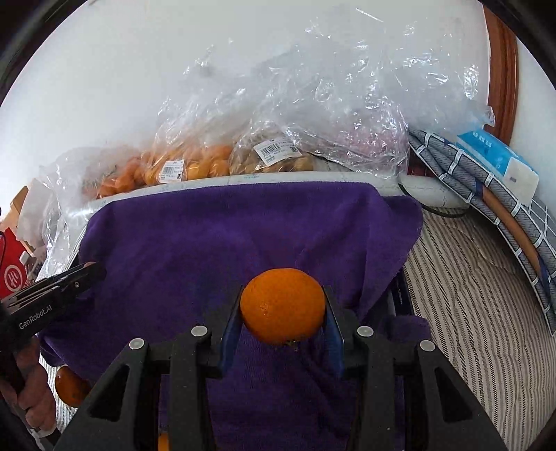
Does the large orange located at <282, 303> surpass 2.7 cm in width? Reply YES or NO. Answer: YES
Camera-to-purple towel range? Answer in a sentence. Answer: I'd say 19.3 cm.
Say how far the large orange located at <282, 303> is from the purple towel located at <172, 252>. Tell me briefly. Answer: approx 15.1 cm
